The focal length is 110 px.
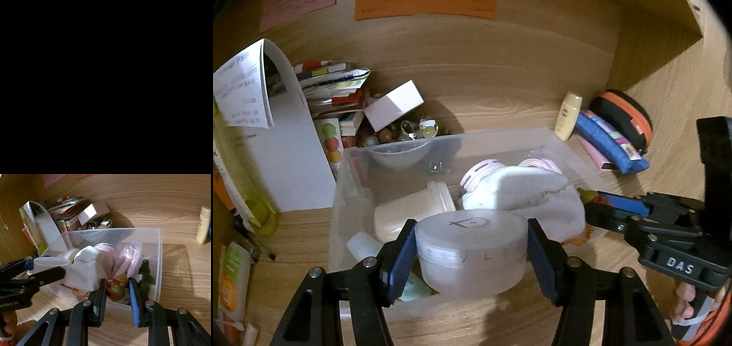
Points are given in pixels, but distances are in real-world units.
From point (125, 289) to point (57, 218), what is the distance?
29.0 centimetres

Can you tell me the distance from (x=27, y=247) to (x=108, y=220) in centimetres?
38.7

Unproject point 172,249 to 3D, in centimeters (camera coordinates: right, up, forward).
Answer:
(16.6, 2.5, 23.3)

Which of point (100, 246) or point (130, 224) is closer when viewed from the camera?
point (100, 246)

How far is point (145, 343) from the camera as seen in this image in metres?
0.118

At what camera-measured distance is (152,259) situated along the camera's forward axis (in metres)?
0.231

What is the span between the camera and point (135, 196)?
25.9 centimetres

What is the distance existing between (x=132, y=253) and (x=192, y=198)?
0.235 m

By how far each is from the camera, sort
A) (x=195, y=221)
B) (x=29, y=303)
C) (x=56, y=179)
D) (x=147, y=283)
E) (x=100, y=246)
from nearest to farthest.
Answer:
1. (x=29, y=303)
2. (x=147, y=283)
3. (x=100, y=246)
4. (x=195, y=221)
5. (x=56, y=179)

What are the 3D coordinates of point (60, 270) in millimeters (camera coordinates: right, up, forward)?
(-62, -15, 140)

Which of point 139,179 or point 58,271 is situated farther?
point 139,179

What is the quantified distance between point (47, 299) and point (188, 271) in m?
0.329

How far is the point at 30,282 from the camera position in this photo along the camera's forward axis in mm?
104

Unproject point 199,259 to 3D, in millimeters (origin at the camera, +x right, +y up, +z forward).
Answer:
(215, -1, 183)

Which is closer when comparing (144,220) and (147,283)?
(147,283)

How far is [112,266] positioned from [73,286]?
0.063 m

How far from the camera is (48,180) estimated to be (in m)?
0.318

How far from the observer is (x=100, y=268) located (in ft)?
0.448

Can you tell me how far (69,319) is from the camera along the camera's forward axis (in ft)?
0.224

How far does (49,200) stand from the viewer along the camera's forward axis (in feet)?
1.285

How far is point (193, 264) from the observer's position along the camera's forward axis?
0.181 metres

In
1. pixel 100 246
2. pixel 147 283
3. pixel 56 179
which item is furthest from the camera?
pixel 56 179

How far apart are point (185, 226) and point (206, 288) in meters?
0.194
